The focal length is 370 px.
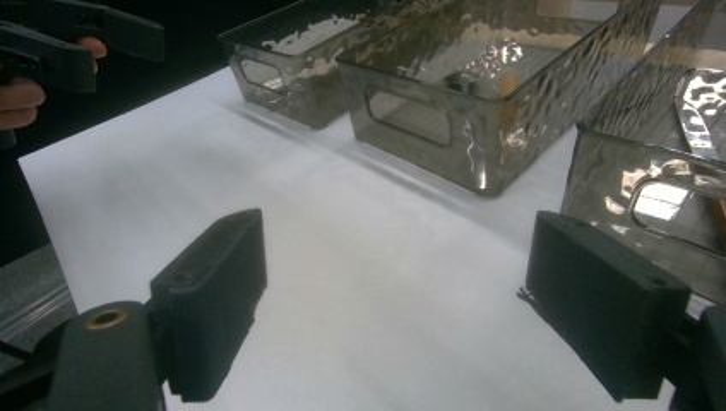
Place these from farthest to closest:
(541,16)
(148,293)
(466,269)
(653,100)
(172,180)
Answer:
(541,16) → (172,180) → (653,100) → (148,293) → (466,269)

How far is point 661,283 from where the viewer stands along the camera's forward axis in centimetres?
6.4

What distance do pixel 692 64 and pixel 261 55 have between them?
390mm

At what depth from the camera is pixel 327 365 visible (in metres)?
0.194

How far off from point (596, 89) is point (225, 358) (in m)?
0.349

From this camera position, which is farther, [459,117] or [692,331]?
[459,117]

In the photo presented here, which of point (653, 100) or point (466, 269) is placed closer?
point (466, 269)

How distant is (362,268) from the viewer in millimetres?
237

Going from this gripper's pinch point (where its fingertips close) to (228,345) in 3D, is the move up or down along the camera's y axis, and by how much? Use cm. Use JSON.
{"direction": "down", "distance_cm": 2.1}

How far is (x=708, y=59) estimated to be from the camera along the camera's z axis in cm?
32.9

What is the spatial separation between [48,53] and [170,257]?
14.5cm

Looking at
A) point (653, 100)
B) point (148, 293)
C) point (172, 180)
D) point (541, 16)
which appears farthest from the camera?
point (541, 16)

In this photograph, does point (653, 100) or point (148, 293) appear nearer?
point (148, 293)

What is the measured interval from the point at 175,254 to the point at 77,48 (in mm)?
145

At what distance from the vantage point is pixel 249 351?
0.678 feet

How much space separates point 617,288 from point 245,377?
184 millimetres

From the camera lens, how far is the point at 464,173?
0.859 feet

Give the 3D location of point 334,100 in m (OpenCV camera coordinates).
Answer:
(-0.028, -0.105, 0.369)

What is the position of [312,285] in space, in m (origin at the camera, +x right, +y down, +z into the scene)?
(-0.031, 0.050, 0.234)

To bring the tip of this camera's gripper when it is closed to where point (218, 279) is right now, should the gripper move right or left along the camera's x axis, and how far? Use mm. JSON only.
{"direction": "left", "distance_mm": 36}

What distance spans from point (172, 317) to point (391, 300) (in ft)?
0.542

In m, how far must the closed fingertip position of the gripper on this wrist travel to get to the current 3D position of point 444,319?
0.110

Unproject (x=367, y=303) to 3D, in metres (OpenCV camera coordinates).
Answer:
(0.003, 0.057, 0.217)

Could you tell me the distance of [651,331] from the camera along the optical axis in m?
0.063

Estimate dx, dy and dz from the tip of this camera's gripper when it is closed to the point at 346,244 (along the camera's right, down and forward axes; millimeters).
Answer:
(-20, 19, 142)

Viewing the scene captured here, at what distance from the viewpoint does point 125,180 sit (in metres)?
0.365

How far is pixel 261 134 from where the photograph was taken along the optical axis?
0.386 m
